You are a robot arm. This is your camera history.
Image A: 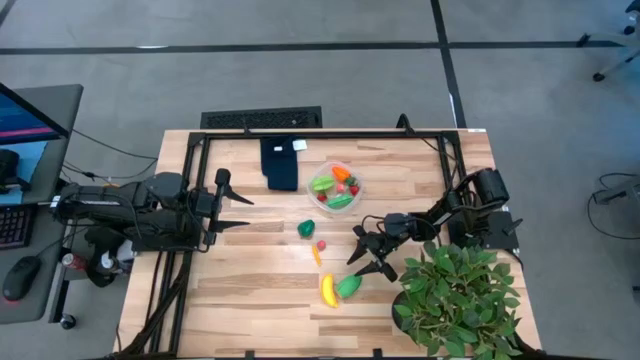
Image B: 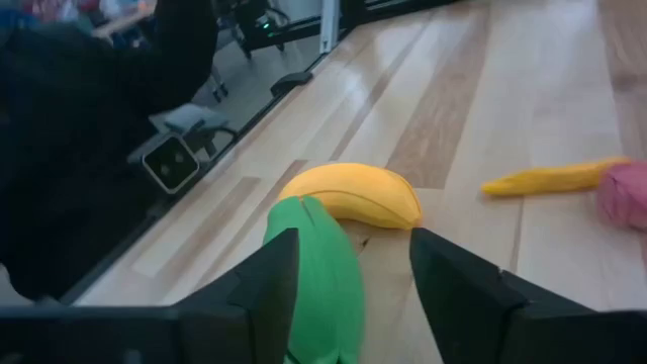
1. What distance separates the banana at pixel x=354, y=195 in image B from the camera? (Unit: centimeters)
18.6
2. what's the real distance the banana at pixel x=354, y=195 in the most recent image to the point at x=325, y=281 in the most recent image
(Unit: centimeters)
6.4
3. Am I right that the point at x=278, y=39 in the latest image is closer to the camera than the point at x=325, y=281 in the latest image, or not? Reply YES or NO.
NO
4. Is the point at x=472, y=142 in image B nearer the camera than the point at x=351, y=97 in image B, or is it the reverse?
point at x=472, y=142 in image B
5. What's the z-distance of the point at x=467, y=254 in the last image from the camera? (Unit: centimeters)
8.4
